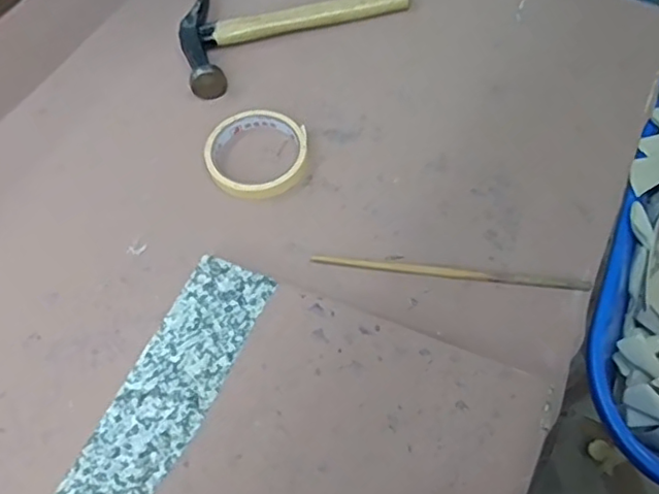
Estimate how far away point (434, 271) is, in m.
0.53
